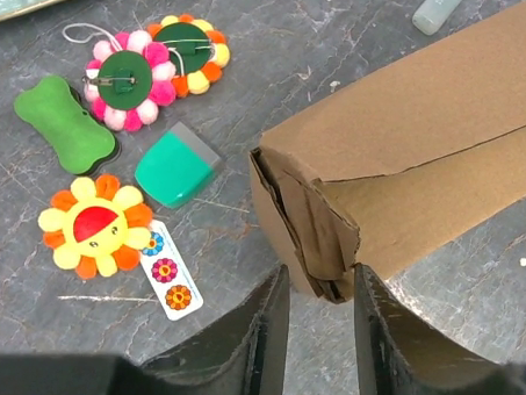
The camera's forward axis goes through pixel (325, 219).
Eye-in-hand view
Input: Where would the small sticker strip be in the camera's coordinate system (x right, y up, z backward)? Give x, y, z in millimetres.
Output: -105, -50, -319
